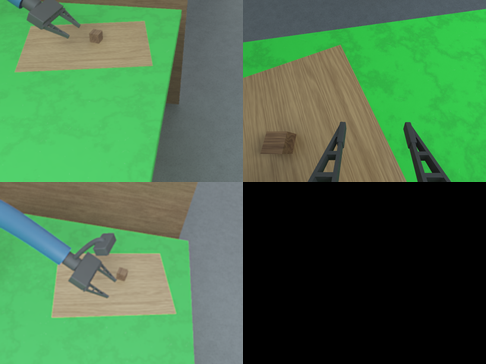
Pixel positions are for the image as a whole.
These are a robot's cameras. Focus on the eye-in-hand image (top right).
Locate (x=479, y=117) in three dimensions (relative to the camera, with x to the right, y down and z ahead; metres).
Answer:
(0.205, 0.046, 0.246)

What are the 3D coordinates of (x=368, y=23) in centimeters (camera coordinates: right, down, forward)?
(3.6, -60.7, 125.0)

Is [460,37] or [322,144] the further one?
[460,37]

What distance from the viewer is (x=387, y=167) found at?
0.21 metres

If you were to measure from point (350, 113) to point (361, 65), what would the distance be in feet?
0.35

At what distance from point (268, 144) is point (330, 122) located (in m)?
0.09

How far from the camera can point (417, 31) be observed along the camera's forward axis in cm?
33.1

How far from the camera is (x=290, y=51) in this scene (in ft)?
1.02

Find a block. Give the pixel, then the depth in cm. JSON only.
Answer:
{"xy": [278, 143], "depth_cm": 20.1}

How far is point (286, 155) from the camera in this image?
0.730 feet

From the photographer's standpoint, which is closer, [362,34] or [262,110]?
[262,110]

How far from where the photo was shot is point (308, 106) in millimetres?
257

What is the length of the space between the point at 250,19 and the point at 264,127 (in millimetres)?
1552

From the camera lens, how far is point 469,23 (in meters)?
0.34

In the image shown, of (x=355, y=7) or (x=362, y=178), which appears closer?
(x=362, y=178)

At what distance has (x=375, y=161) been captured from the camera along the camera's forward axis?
218 mm

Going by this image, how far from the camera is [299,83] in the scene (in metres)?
0.28
